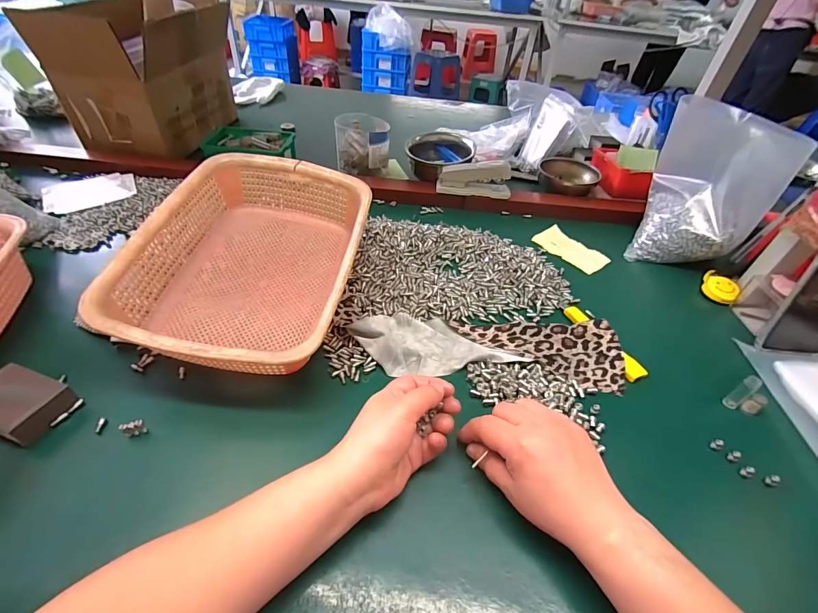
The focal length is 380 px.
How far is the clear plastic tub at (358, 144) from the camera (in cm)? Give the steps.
Edges: (361, 112), (361, 173)
Actual size ≈ 11.5 cm
Size in the image = 173 − 112 = 61 px
Depth = focal length × actual size ÷ size in the image = 380 × 11.5 ÷ 61 = 71.6 cm
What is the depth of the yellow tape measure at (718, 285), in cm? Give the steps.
Edges: (702, 280), (737, 297)
Actual size ≈ 5.5 cm
Size in the image = √((737 − 702)² + (297 − 280)²) = 39 px
Depth = focal length × actual size ÷ size in the image = 380 × 5.5 ÷ 39 = 53.6 cm
